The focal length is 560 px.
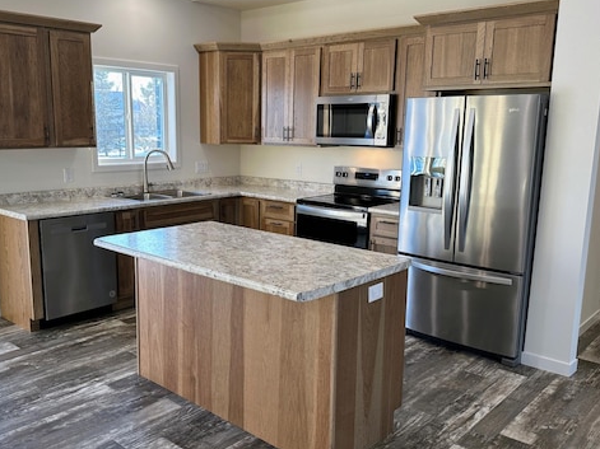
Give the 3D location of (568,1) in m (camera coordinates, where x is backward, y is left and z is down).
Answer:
(-3.37, -1.56, -1.30)

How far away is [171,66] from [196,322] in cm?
320

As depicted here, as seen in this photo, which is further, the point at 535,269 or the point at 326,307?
the point at 535,269

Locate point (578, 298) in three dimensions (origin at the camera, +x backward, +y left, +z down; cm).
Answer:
(-358, -173, 46)

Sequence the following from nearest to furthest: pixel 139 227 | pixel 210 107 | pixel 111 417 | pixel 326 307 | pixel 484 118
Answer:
pixel 326 307 → pixel 111 417 → pixel 484 118 → pixel 139 227 → pixel 210 107

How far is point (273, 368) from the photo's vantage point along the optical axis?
2620mm

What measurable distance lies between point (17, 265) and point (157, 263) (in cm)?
163

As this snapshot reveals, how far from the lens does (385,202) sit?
4.84m

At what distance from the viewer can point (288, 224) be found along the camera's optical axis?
507cm

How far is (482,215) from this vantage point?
368cm

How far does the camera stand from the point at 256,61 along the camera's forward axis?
5.41 metres

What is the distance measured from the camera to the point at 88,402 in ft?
10.1

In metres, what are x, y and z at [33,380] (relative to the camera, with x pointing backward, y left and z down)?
(-3.30, 1.63, 0.96)

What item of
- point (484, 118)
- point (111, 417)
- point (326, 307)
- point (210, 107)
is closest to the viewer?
point (326, 307)

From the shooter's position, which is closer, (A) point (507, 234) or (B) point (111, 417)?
(B) point (111, 417)

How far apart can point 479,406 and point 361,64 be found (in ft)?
9.40

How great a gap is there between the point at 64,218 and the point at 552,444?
3.44 meters

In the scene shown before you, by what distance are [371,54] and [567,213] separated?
6.74 ft

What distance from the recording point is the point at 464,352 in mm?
3969

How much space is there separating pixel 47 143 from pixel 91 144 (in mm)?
383

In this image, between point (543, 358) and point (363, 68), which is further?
point (363, 68)

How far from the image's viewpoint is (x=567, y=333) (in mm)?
3627

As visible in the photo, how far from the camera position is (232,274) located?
2371mm
